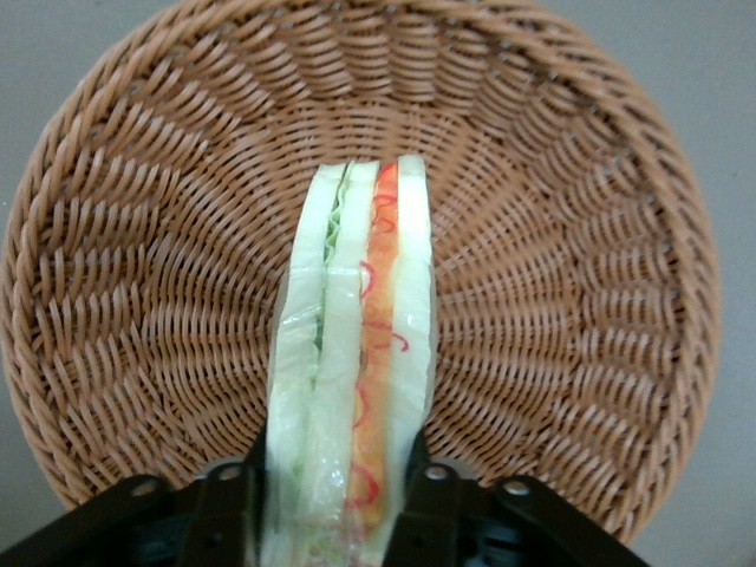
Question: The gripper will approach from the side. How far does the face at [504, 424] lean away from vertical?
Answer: ~86 degrees.

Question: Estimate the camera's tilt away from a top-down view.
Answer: ~8 degrees.

